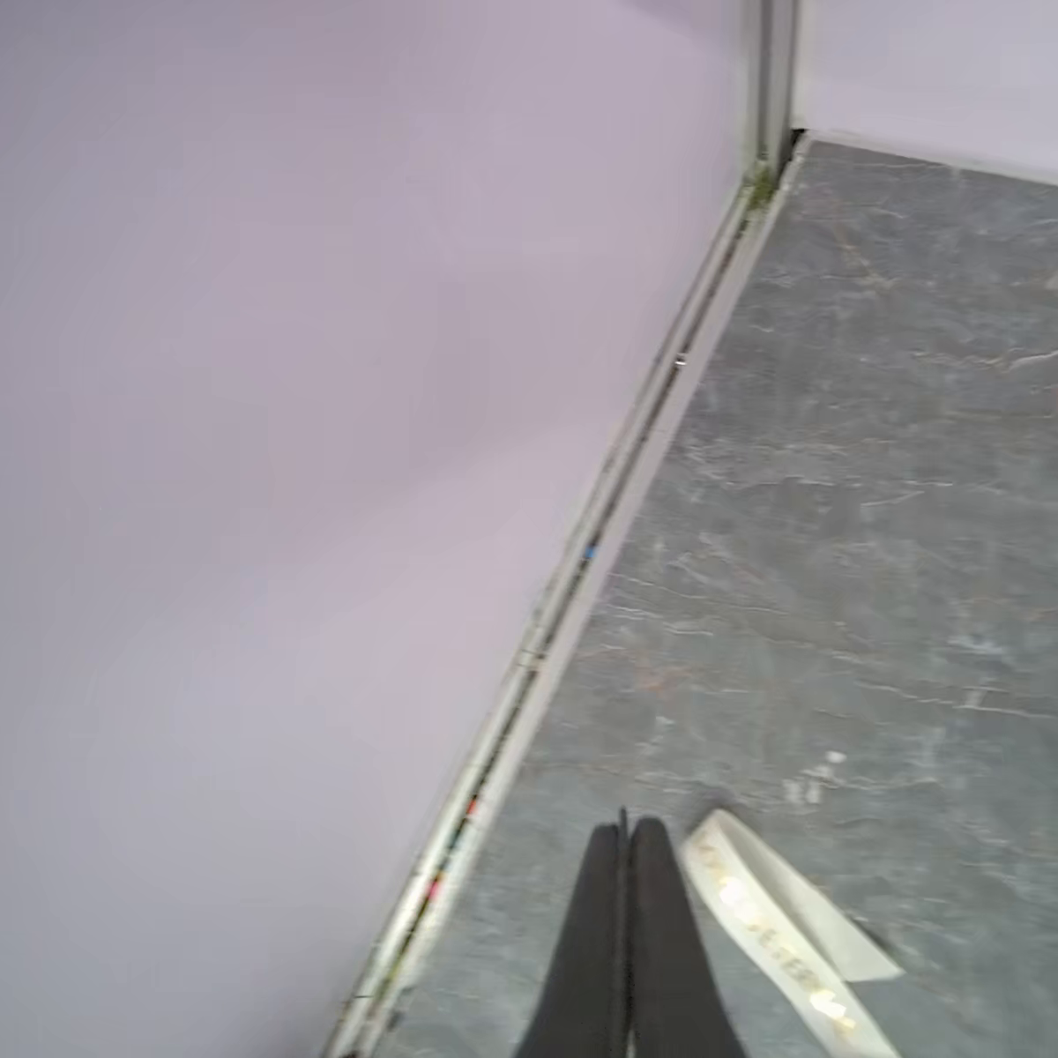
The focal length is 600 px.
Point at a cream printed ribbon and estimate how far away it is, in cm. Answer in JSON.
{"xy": [786, 923], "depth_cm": 30.6}
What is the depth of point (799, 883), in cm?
31.3
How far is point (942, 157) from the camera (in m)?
0.448
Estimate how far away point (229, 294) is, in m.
0.171
